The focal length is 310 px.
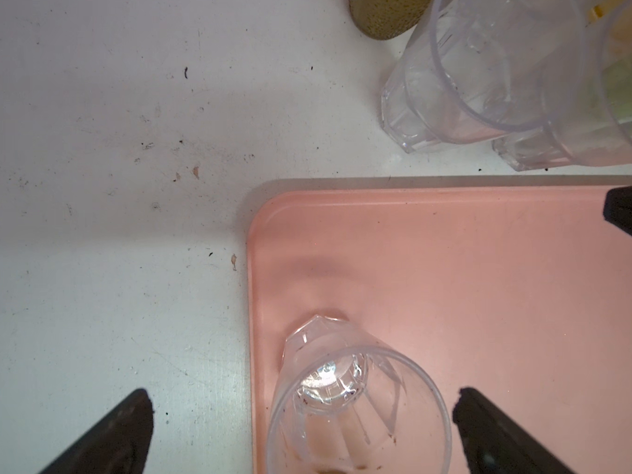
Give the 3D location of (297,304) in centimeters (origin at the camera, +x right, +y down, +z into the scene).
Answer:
(-1.3, 4.5, 22.4)

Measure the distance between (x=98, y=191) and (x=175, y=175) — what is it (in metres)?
0.050

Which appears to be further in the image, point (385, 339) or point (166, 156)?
point (385, 339)

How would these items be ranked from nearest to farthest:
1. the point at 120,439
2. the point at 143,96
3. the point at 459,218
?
the point at 120,439, the point at 143,96, the point at 459,218

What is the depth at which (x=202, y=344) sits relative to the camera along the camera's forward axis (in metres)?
0.216

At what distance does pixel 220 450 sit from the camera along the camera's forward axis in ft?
0.718

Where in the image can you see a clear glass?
[357, 440]

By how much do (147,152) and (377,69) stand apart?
0.175 m

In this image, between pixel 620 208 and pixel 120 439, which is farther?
pixel 620 208

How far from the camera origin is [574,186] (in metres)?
0.261

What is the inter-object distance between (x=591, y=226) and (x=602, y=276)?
0.131ft

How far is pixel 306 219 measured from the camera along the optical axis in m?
0.223

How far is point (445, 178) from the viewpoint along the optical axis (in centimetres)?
24.6

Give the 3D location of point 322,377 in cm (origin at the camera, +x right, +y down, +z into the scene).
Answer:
(0.5, 9.4, 22.6)

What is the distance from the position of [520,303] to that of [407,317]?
94 millimetres

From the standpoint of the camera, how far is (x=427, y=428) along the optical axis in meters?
0.156

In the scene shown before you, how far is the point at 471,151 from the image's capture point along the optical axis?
0.249 metres

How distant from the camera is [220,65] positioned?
0.216m
